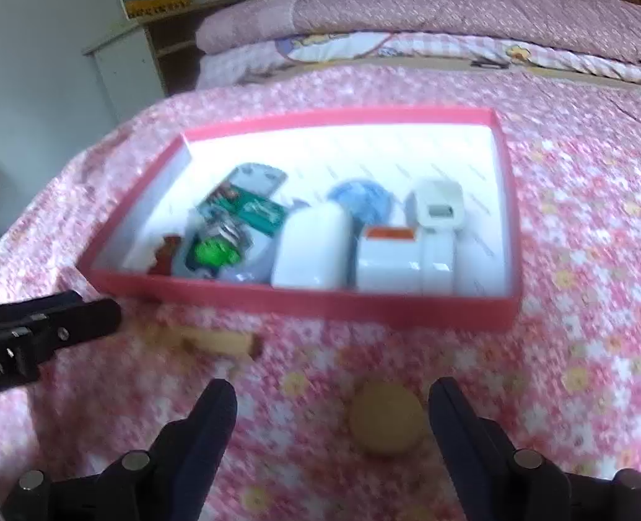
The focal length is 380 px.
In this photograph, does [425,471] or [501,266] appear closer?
[425,471]

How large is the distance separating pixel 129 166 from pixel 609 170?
1.513 ft

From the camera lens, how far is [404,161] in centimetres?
27.2

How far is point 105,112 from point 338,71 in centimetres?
140.8

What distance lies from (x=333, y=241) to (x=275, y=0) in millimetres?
857

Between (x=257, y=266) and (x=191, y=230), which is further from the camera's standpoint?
(x=191, y=230)

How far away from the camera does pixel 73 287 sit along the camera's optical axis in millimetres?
262

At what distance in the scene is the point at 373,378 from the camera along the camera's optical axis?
169mm

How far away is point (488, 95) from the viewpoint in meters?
0.41

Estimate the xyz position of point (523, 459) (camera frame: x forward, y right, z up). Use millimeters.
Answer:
(67, 45, -44)

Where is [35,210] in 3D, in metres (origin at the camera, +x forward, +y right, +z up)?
(0.384, -0.363, 0.071)

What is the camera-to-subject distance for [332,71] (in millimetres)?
502

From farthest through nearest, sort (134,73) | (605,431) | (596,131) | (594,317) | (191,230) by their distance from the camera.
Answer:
(134,73) > (596,131) > (191,230) > (594,317) > (605,431)

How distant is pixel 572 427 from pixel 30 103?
1713 millimetres

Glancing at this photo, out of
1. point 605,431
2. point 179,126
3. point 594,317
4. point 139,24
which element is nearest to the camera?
point 605,431

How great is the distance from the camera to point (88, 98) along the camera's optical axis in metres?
1.32

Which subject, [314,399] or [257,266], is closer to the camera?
[314,399]

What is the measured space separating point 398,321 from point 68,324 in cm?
15.6

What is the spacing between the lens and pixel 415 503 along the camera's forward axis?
0.13m

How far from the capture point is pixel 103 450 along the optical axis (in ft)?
0.55

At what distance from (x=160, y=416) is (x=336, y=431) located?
0.314ft

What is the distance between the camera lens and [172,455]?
0.07 metres

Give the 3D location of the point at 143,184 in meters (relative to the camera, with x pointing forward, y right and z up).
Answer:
(0.301, -0.153, 0.068)
